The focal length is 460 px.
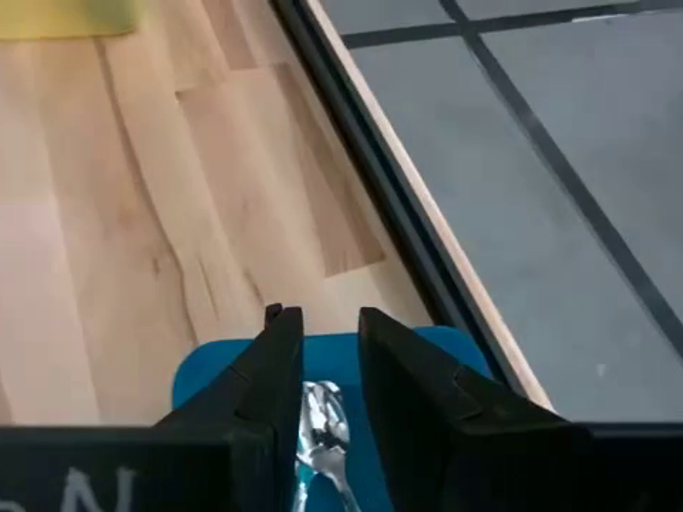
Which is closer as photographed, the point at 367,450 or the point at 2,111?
the point at 367,450

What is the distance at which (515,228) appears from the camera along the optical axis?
4.557ft

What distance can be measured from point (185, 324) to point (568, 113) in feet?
5.734

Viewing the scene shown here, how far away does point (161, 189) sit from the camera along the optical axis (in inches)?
10.77

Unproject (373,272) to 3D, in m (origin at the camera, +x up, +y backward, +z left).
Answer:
(-0.010, -0.280, -0.018)

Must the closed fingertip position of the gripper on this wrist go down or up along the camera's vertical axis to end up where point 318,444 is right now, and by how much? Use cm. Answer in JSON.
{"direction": "down", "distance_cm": 7.0}

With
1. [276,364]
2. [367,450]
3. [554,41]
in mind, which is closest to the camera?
[276,364]

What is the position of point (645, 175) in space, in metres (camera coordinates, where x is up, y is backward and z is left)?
(0.263, -1.603, -0.987)

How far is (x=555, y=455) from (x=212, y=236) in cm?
24.4

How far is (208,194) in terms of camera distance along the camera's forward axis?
0.279 m

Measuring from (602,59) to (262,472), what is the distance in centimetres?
219.7

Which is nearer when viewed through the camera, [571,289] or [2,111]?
[2,111]

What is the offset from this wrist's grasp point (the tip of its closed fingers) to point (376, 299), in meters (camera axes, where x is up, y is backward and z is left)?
(-0.007, -0.163, -0.020)

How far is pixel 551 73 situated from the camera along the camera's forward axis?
1.745m

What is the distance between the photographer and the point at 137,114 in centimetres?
29.4

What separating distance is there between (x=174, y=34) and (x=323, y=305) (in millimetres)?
234

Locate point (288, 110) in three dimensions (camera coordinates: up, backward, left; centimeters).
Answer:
(10.2, -32.2, 3.8)

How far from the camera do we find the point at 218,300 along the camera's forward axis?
0.251 metres

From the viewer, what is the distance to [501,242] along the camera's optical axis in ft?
4.440

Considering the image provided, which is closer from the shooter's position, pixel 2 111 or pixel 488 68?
pixel 2 111

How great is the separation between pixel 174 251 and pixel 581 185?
1535mm

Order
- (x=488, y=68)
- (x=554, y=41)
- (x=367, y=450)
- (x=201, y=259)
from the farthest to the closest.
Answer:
1. (x=554, y=41)
2. (x=488, y=68)
3. (x=201, y=259)
4. (x=367, y=450)

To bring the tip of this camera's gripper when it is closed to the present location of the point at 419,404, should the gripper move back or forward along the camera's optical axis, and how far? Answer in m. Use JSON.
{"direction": "back", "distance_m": 0.036}

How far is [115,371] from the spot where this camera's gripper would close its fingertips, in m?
0.166

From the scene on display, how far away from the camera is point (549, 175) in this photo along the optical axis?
1513mm

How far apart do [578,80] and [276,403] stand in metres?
2.013

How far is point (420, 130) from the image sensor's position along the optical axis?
4.857ft
